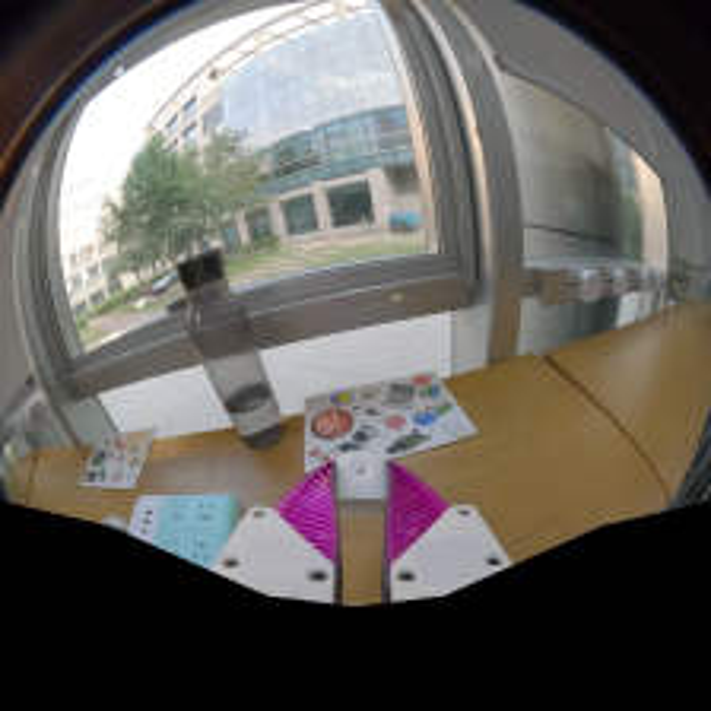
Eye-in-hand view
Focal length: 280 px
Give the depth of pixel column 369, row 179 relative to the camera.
Approx. 38.5 cm
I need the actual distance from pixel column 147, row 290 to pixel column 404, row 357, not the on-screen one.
Approx. 219.2 cm
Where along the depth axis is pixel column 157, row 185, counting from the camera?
Approx. 31.4 cm
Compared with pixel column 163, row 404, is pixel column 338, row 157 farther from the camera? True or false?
False
